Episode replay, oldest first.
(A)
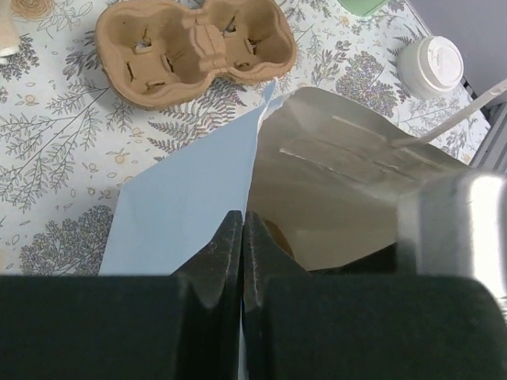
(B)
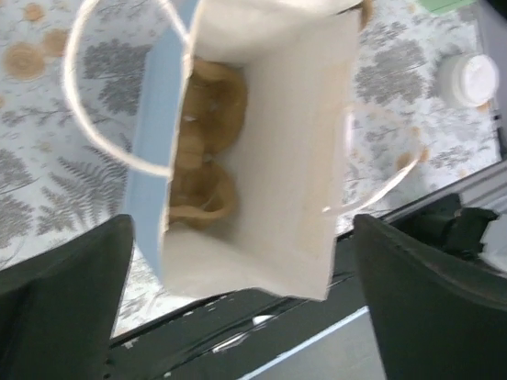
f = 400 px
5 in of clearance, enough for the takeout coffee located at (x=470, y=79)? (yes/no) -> Yes
